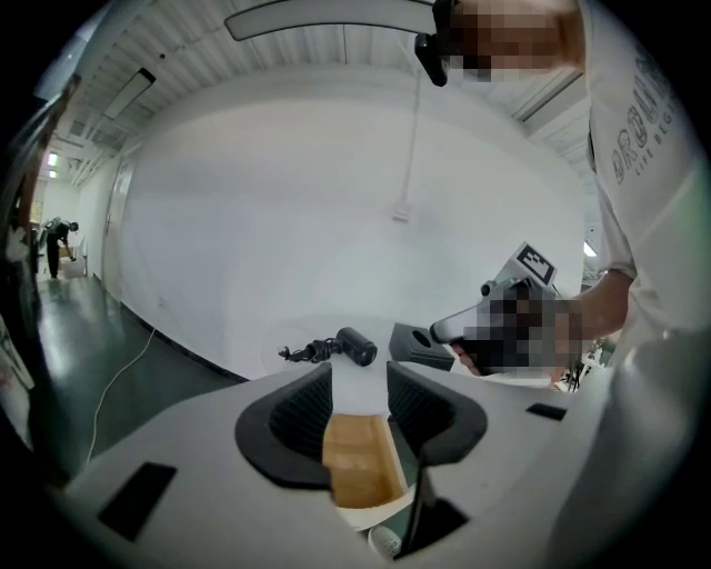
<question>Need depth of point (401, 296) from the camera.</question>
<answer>~86cm.</answer>
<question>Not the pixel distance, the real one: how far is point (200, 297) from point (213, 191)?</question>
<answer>~72cm.</answer>
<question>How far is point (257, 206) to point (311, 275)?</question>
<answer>~52cm.</answer>
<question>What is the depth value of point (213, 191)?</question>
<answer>~82cm.</answer>
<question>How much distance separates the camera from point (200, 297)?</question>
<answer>~90cm.</answer>
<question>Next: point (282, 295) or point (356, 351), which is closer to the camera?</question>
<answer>Point (356, 351).</answer>
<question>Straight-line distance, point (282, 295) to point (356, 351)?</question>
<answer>~63cm.</answer>
